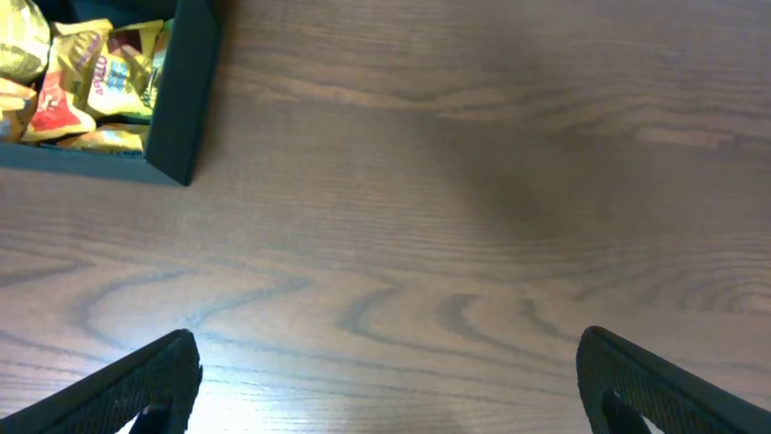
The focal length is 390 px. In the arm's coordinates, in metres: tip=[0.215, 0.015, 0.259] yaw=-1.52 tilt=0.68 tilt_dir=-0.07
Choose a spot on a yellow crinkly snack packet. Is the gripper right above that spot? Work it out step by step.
Yellow crinkly snack packet: pixel (60, 119)
Spot straight below the gripper: (355, 325)
Offset right in the picture ≈ -0.259 m
Offset up in the picture ≈ 0.170 m
Picture right, in the arm's axes = (cos(yaw), sin(yaw)) = (cos(-1.52), sin(-1.52)) = (0.051, -0.999)
Picture up, in the arm's axes = (-sin(yaw), cos(yaw)) = (0.999, 0.051)
Move = offset right × picture right + offset up × picture up = -0.259 × (0.051, -0.999) + 0.170 × (0.999, 0.051) = (0.157, 0.267) m
Target = tip + move = (0.215, 0.015) + (0.157, 0.267) = (0.372, 0.282) m
Distance to move = √(0.157² + 0.267²) = 0.310 m
Lined up (within 0.02 m)? 0.310 ≥ 0.02, so no
